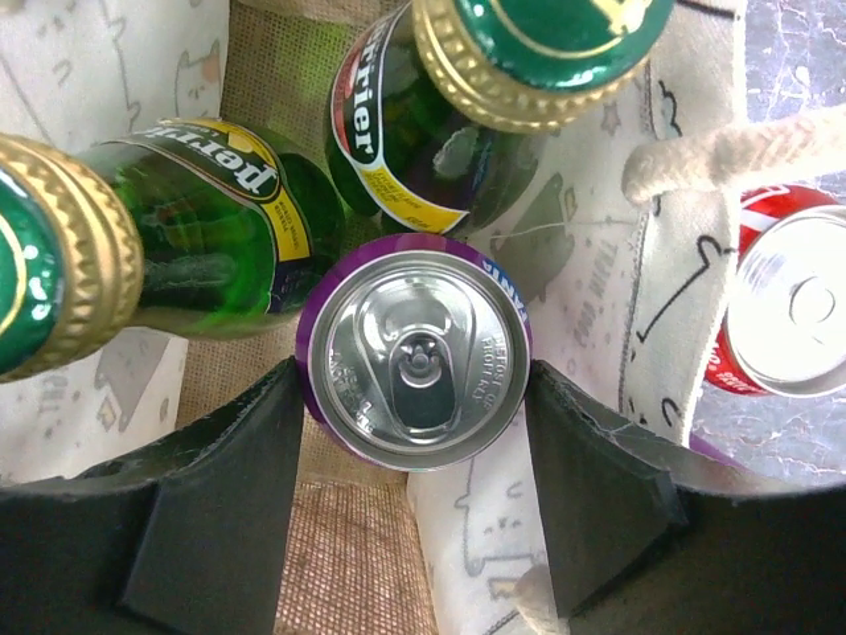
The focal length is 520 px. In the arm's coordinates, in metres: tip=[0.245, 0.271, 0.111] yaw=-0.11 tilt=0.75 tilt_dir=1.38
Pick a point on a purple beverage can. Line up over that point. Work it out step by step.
Purple beverage can: at (417, 349)
Going straight down, the gripper lands at: (416, 377)
Offset right in the image ~ -0.001 m
Offset up in the image ~ 0.012 m
Image right, in the arm's axes = (cos(yaw), sin(yaw)) = (cos(-0.11), sin(-0.11)) = (0.994, -0.110)
Image up, in the arm's axes = (-sin(yaw), cos(yaw)) = (0.110, 0.994)
Move = offset right * image right + offset up * image up = -0.001 * (0.994, -0.110) + 0.012 * (0.110, 0.994) = (0.000, 0.012) m
Goal = tip + move = (0.245, 0.271) + (0.000, 0.012) = (0.245, 0.283) m
Length of the move = sqrt(0.000**2 + 0.012**2) = 0.012 m
Lined up before the move (within 0.02 m)? 0.012 < 0.02, so yes
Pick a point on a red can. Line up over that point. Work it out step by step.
Red can: at (787, 311)
Going straight down, the gripper lands at: (416, 377)
Offset right in the image ~ 0.101 m
Offset up in the image ~ 0.020 m
Image right, in the arm's axes = (cos(yaw), sin(yaw)) = (cos(-0.11), sin(-0.11)) = (0.994, -0.110)
Image up, in the arm's axes = (-sin(yaw), cos(yaw)) = (0.110, 0.994)
Move = offset right * image right + offset up * image up = 0.101 * (0.994, -0.110) + 0.020 * (0.110, 0.994) = (0.103, 0.009) m
Goal = tip + move = (0.245, 0.271) + (0.103, 0.009) = (0.348, 0.280) m
Length of the move = sqrt(0.103**2 + 0.009**2) = 0.103 m
Lined up before the move (within 0.02 m)? 0.103 >= 0.02, so no
